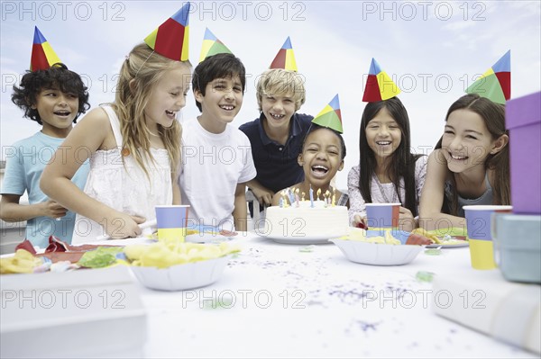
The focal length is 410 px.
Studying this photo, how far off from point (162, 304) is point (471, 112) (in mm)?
1400

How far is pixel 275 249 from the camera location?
0.95 m

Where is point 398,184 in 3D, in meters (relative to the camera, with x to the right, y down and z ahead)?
(0.58, 0.02, 1.86)

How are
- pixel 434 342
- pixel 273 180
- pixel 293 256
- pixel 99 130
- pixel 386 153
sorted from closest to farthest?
pixel 434 342, pixel 293 256, pixel 99 130, pixel 386 153, pixel 273 180

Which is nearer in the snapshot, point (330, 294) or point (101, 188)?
point (330, 294)

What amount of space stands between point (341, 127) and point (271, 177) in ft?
1.75

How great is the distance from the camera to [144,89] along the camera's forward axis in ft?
4.95

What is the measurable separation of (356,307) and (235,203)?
1684 millimetres

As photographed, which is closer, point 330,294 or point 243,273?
point 330,294

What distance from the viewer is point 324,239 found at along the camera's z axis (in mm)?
1010

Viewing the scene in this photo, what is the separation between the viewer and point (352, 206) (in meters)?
1.86

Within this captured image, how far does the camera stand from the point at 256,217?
100 inches

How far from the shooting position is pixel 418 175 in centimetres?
188

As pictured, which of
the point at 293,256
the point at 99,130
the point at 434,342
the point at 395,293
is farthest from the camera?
the point at 99,130

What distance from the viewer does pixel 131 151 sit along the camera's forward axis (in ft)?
4.85

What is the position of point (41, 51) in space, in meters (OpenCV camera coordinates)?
(-1.13, -0.63, 2.01)

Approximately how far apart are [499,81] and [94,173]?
1.56m

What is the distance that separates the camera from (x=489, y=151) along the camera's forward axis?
1.54 metres

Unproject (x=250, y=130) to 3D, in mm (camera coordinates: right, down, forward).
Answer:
(-115, -281, 2311)

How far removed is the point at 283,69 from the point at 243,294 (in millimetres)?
1880

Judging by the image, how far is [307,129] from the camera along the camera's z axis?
2.32m

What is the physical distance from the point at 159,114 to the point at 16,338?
1249 mm

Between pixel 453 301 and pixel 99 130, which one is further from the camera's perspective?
pixel 99 130
